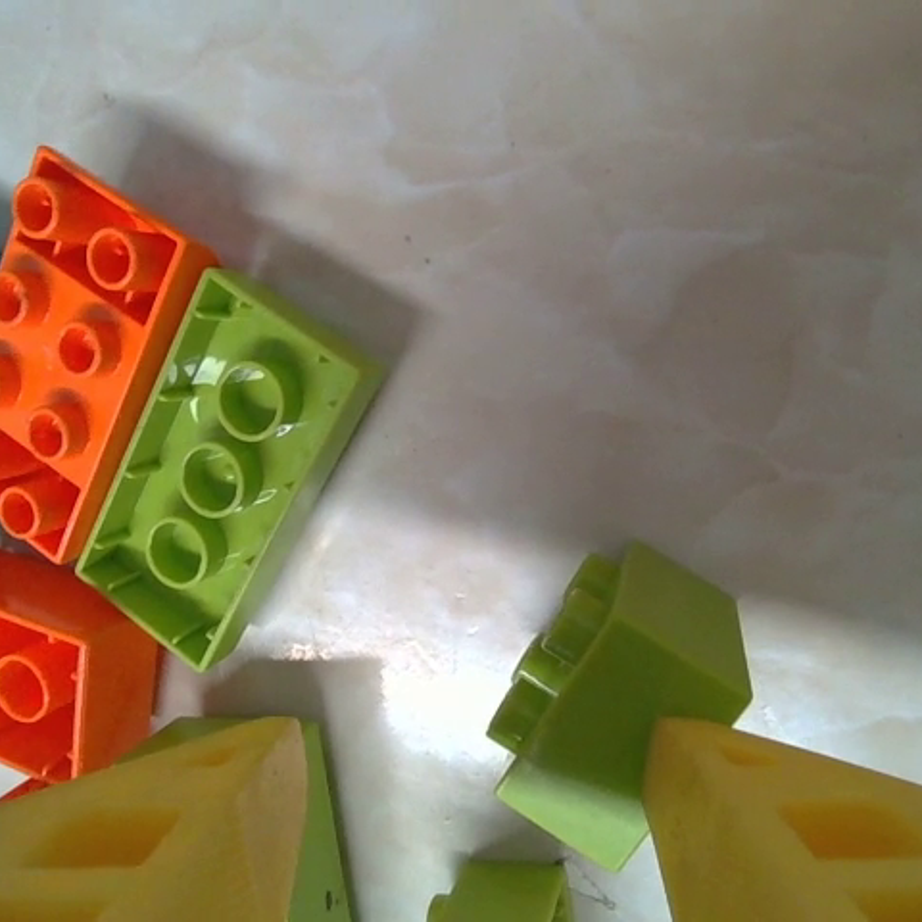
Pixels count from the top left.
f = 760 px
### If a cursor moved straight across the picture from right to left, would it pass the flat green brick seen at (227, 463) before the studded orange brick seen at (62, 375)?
Yes.

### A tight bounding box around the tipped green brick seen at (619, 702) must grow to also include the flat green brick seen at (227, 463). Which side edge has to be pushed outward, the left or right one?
Left.

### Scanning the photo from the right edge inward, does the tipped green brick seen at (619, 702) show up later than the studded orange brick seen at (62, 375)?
No.

